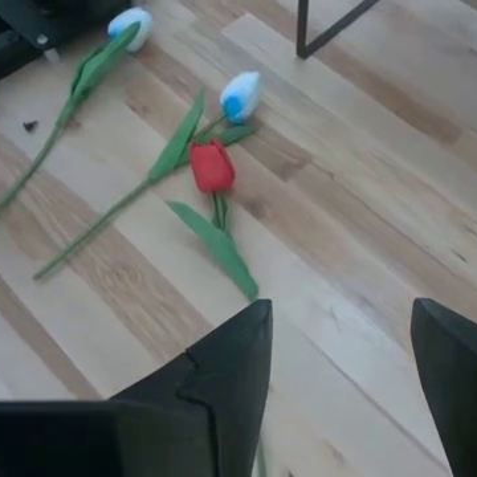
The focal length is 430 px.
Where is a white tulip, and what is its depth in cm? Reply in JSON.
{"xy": [240, 92], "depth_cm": 39.2}
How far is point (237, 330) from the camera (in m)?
0.085
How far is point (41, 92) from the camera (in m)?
0.426
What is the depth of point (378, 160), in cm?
40.2
